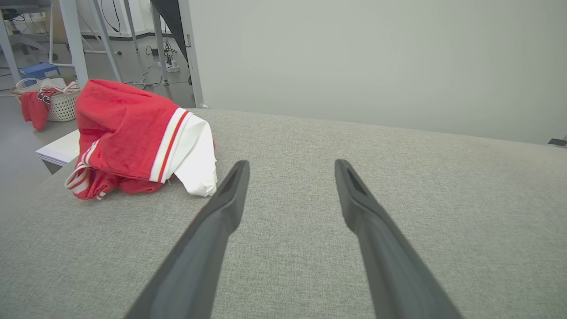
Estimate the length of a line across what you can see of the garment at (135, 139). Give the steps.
Real size ≈ 17.0 cm
Edge pixels: (79, 139), (211, 139)
Size in pixels = 211 - 79 = 132 px
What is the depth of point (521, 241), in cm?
22.6
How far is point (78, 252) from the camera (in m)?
0.196
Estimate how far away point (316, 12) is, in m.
0.524
